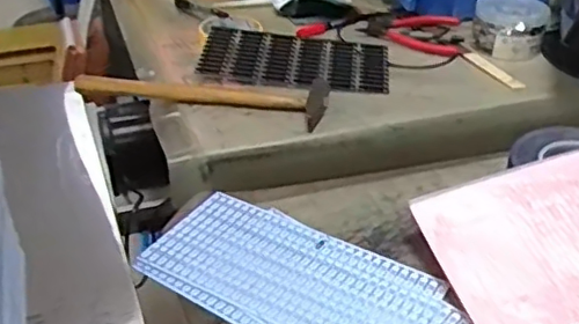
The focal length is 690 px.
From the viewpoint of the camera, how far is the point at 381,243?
61.3cm

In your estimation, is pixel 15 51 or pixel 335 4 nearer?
pixel 335 4

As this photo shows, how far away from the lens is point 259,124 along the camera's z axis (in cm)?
78.3

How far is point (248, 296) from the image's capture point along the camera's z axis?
0.55m

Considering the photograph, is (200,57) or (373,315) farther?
(200,57)

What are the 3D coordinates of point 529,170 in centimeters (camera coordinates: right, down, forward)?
(21.5, 0.8, 61.2)

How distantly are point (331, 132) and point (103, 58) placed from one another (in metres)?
1.14

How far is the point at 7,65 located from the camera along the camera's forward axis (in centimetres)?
208.8

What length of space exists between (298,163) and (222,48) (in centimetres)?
22.7

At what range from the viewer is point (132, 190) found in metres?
0.97

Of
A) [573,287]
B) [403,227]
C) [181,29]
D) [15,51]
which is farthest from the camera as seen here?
[15,51]

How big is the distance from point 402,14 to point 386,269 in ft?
1.85

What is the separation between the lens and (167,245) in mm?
596

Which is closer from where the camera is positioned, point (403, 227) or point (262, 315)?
point (262, 315)

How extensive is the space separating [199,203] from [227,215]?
34mm

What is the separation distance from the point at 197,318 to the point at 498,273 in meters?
0.24

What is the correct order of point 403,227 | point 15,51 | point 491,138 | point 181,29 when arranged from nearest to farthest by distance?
1. point 403,227
2. point 491,138
3. point 181,29
4. point 15,51

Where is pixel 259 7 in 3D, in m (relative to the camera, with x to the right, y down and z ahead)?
(-0.046, -0.241, 1.069)

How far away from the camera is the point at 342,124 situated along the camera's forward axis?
0.78 meters

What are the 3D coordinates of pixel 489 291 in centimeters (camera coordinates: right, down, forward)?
(15.5, 10.0, 53.3)

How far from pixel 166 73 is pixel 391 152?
1.005ft

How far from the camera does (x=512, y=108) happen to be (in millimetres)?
839

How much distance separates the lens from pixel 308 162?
0.77m
